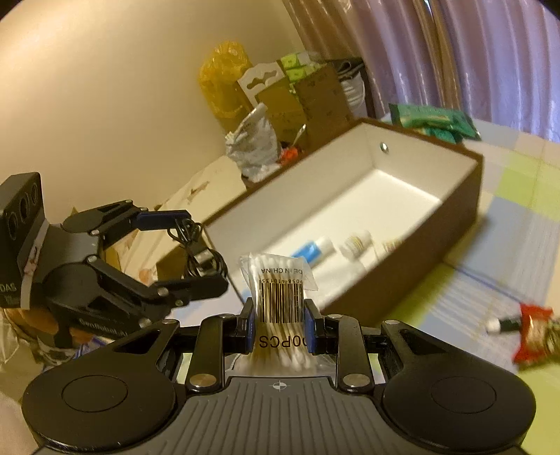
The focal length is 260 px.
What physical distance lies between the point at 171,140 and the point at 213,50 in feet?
2.199

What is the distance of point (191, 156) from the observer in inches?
63.36

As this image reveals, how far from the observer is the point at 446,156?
0.307 meters

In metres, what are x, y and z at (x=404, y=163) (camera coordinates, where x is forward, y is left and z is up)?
(0.405, -0.222, 0.137)

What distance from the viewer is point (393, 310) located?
0.299m

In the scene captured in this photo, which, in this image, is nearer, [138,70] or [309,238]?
[309,238]

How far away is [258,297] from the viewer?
13.2 cm

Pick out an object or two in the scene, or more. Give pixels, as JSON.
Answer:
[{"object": "red snack packet", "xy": [534, 338]}]

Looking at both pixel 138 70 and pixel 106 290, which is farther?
pixel 138 70

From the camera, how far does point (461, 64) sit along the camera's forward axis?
2.829ft

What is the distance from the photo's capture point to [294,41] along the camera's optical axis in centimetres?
157.1

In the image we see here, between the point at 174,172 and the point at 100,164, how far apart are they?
509 millimetres

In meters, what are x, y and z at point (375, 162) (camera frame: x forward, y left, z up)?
(0.485, -0.196, 0.159)

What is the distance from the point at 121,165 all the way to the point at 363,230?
1.538 m

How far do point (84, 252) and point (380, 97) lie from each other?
1.808 metres

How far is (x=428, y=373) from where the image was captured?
0.052 metres

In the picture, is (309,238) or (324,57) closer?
(309,238)

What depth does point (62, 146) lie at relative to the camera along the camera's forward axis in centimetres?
108.0
